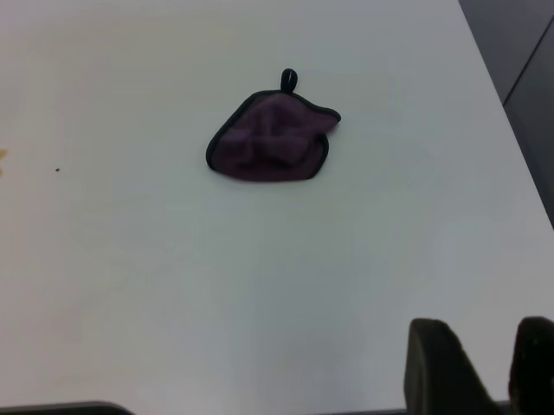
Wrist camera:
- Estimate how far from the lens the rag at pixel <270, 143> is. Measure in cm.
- 56.4 centimetres.
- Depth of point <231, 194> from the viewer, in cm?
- 57.5 centimetres.
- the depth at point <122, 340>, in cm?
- 48.7 centimetres.
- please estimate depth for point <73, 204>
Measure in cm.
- 56.3 centimetres.
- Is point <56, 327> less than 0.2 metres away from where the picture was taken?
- No.
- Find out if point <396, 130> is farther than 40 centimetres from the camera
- Yes.
